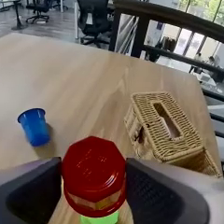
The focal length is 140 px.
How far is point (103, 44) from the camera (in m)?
2.504
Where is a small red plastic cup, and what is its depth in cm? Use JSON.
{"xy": [92, 171], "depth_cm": 9.5}
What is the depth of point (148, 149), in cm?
27.9
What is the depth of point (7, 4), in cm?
495.0
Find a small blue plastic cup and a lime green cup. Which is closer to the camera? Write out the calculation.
Small blue plastic cup: pixel (33, 127), depth ≈ 31.4 cm
Lime green cup: pixel (100, 220), depth ≈ 17.2 cm
Depths: 17.2 < 31.4
Closer: lime green cup
